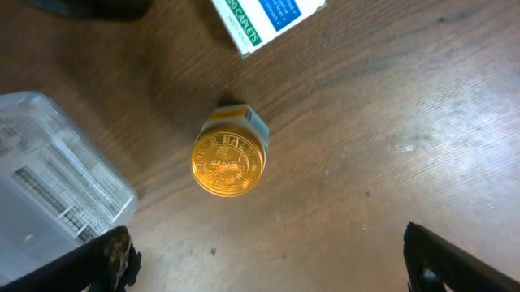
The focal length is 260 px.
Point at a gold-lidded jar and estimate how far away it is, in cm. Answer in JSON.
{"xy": [231, 143], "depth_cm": 13.3}
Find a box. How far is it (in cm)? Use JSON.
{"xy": [257, 19], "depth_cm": 12.9}
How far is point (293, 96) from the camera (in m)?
0.17
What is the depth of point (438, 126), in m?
0.18
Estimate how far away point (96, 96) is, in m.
0.18
